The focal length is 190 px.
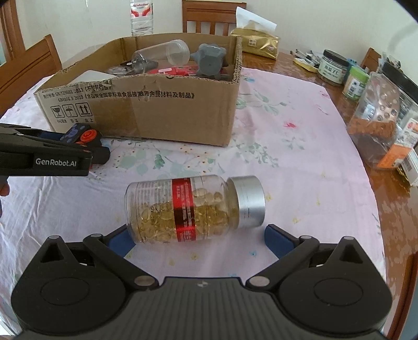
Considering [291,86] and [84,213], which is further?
[291,86]

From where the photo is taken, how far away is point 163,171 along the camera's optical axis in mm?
185

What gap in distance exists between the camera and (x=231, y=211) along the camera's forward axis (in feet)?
0.394

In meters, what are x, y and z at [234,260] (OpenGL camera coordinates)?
(0.024, -0.061, -0.136)

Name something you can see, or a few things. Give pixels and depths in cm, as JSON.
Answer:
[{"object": "cloth", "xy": [301, 157], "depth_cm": 20.1}, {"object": "pill bottle", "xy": [193, 208], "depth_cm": 11.0}]

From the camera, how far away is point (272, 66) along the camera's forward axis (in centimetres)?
37.9

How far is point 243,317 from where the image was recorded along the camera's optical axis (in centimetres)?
4.0

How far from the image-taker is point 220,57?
0.726ft

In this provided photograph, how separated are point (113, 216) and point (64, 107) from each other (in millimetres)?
146

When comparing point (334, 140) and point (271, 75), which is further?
point (271, 75)

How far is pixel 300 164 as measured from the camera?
0.637 ft

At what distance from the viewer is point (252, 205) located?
0.123m

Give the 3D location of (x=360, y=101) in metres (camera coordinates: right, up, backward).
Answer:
(0.246, 0.122, -0.209)

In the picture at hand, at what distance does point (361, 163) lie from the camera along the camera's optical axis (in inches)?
7.90

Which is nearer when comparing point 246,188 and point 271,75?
point 246,188

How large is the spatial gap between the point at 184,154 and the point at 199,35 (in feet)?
0.875

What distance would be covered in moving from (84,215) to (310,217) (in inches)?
8.16

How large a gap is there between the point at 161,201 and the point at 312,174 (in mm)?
163
